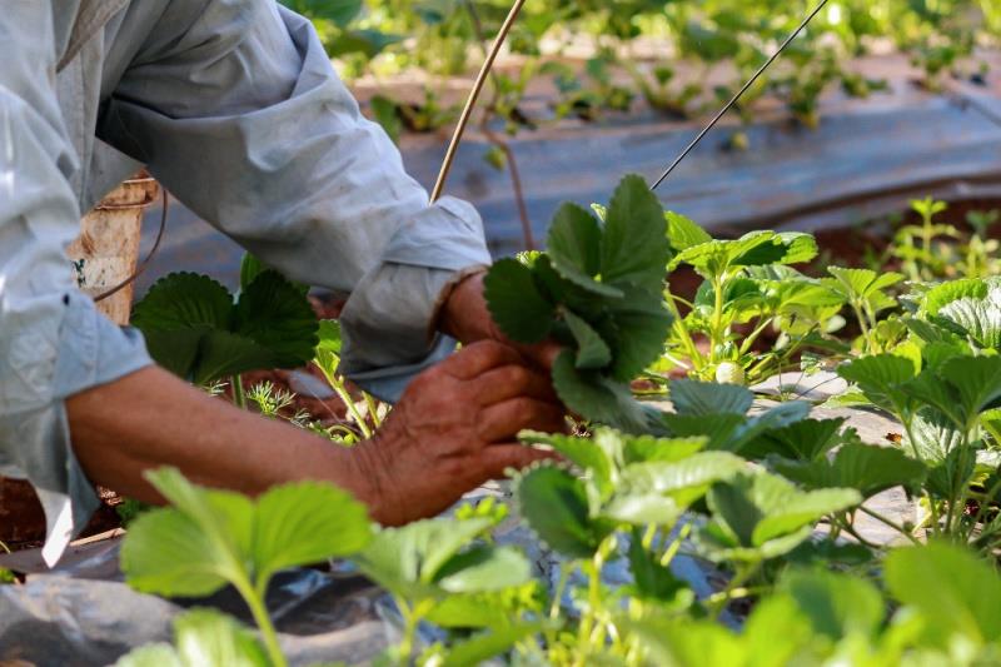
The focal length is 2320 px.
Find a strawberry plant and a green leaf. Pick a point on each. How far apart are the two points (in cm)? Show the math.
Strawberry plant: at (593, 302), depth ≈ 151.4 cm
Green leaf: at (237, 536), depth ≈ 123.3 cm
Difference in the image plane ≈ 23.9 cm
Depth difference = 151.4 - 123.3 = 28.1 cm
Distance = sqrt(difference in the image plane^2 + depth difference^2) = sqrt(23.9^2 + 28.1^2) = 36.9 cm
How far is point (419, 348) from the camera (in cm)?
172.7
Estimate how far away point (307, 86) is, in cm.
183.0
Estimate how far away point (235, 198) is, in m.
1.81
